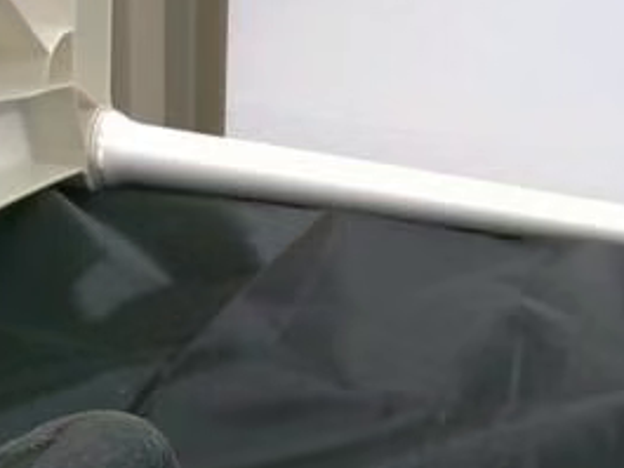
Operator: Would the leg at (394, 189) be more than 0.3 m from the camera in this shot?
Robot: Yep
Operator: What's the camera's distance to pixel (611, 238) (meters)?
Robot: About 0.607 m from the camera.
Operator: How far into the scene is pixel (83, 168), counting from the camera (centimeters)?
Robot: 59.4 cm or so.
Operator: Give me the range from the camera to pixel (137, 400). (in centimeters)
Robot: Roughly 37.2 cm from the viewpoint.
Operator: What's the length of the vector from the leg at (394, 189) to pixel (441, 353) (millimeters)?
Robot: 200 mm
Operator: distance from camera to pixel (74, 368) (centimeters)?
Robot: It's roughly 39.7 cm from the lens.
